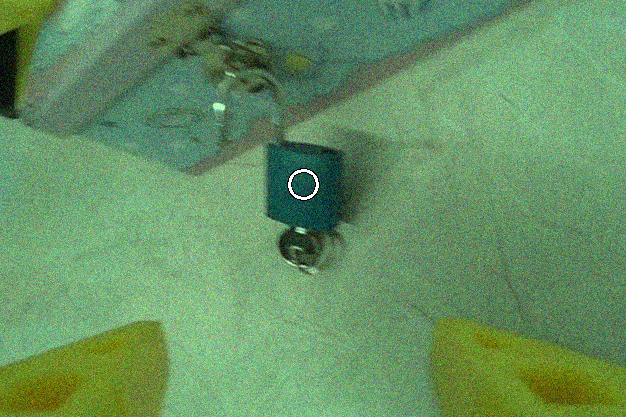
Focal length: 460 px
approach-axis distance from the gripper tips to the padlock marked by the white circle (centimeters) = 4.8
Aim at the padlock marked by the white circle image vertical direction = up
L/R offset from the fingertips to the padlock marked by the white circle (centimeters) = right by 0.2
